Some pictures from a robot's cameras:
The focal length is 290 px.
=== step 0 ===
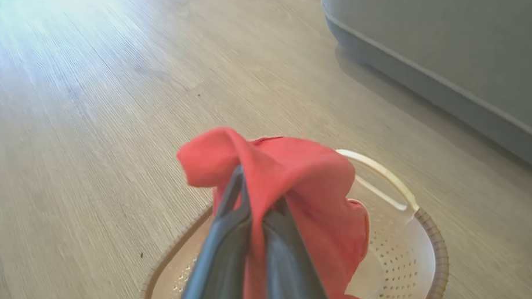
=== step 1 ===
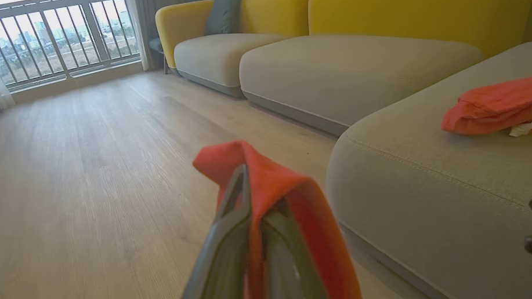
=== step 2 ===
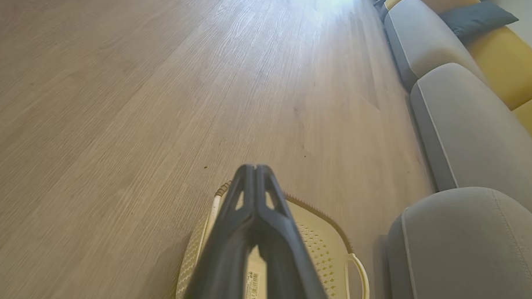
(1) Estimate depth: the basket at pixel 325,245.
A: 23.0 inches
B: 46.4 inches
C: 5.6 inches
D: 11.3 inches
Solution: A
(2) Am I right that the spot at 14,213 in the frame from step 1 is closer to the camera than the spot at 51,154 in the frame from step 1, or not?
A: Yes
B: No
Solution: A
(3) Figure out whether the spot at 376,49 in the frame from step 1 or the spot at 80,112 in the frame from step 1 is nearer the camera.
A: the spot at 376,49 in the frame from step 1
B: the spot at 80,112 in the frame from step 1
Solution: A
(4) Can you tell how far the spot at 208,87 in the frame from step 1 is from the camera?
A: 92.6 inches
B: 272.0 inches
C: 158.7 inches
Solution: A
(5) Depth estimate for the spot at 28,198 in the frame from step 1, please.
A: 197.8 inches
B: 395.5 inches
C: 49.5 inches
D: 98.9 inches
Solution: C
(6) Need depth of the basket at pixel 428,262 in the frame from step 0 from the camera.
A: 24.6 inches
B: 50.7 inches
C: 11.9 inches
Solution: C
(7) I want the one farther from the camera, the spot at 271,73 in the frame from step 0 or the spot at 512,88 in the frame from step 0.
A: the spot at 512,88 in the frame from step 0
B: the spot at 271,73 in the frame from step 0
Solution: B
